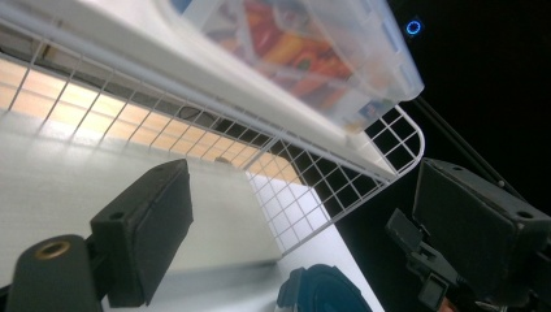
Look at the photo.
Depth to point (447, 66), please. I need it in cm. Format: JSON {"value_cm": 112.9}
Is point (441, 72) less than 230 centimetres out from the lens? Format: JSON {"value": true}
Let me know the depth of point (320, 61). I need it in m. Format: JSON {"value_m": 0.148}
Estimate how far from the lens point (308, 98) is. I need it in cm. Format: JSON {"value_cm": 17.1}
